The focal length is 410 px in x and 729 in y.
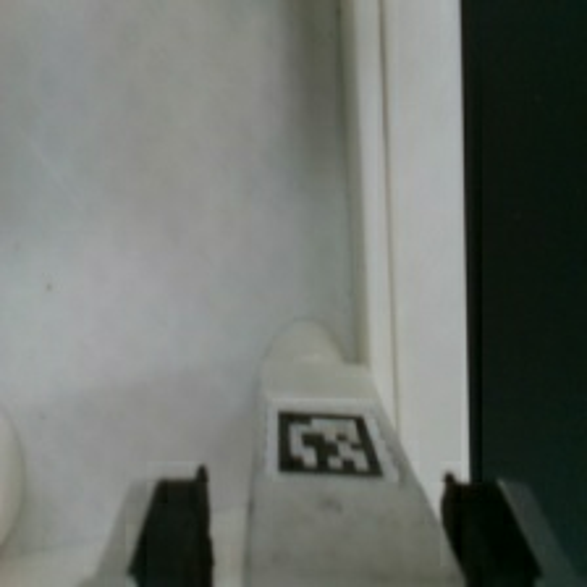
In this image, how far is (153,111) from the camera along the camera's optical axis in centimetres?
13.6

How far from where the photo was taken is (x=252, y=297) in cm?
14.5

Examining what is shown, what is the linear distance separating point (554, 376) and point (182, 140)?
142 millimetres

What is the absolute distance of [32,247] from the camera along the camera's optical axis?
0.451ft

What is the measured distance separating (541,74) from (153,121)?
0.432ft

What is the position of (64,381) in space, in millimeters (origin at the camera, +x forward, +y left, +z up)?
(143, 80, -18)

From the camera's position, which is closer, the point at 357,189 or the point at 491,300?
the point at 357,189

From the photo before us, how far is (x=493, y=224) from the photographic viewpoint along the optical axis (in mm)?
147

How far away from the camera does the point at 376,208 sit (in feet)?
0.39

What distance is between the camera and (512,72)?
0.14 meters

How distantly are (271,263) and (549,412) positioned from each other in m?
0.11

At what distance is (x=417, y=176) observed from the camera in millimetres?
117

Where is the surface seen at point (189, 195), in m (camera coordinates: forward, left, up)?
(0.140, 0.036, 0.018)

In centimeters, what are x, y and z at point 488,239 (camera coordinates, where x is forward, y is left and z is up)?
(14.7, -6.8, 1.0)

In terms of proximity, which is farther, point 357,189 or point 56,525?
point 56,525

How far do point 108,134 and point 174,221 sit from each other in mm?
26

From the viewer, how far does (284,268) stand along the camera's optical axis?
145 mm

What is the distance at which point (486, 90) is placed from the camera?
14.2 cm

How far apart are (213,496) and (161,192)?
64 mm

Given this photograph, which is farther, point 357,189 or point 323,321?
point 323,321

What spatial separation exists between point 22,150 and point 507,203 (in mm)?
163
